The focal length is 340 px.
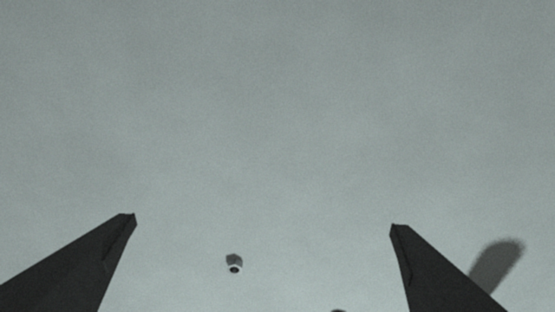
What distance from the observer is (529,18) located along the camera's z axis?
187 millimetres

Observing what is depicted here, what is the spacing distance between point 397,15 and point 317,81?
5.7cm

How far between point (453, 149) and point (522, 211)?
3.41 inches

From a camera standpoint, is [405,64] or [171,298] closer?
[405,64]

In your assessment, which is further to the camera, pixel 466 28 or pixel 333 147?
pixel 333 147

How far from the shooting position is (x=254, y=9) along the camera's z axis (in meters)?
0.19

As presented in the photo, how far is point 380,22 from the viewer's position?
19.0 centimetres

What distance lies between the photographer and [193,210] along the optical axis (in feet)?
0.88

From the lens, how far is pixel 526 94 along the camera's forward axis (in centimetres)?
21.0

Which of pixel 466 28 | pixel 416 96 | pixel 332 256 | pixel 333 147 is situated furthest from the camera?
pixel 332 256

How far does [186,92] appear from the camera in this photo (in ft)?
0.71

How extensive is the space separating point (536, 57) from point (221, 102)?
19.0 centimetres

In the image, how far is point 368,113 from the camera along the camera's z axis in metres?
0.22

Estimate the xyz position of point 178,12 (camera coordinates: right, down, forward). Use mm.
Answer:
(-56, -81, 190)

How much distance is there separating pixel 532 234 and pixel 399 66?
189 mm

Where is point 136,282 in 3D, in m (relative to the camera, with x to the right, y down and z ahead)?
(-0.132, 0.119, 0.316)

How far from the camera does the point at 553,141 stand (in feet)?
0.74
